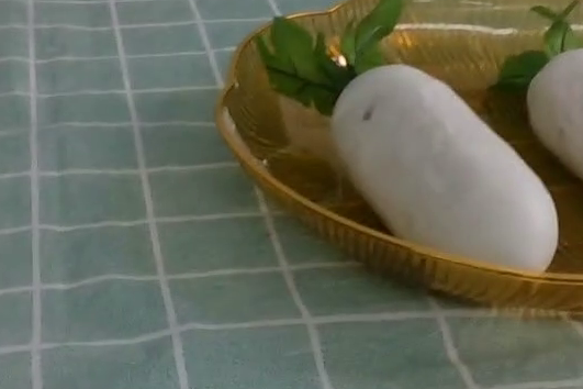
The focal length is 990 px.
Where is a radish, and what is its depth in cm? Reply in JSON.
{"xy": [445, 180], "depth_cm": 34.4}
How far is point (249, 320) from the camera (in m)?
0.349
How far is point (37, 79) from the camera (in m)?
0.498
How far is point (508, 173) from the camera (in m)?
0.344
